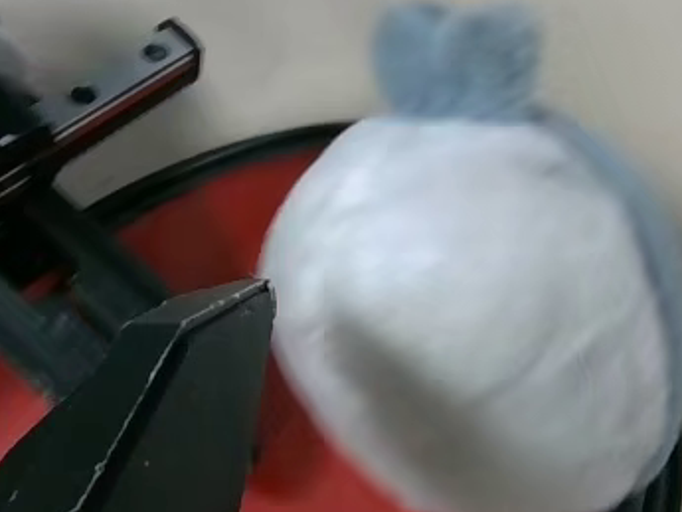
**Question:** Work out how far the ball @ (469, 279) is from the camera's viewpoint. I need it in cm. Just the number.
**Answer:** 11.2

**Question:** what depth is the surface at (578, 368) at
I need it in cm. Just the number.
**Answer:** 11.5

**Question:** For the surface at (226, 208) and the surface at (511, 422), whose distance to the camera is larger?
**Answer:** surface at (226, 208)

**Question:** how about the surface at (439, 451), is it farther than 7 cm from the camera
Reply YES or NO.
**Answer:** YES

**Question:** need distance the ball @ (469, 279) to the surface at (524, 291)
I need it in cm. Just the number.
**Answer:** 0.8

